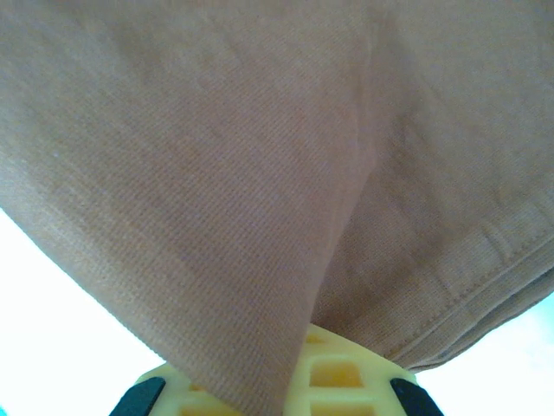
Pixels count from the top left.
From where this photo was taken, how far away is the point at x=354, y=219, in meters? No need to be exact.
0.14 m
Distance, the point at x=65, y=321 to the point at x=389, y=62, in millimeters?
217 mm
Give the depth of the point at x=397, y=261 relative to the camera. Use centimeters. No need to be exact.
13 cm
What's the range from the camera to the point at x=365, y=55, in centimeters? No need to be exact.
14 cm
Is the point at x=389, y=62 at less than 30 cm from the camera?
yes
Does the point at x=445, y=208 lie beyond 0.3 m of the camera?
no
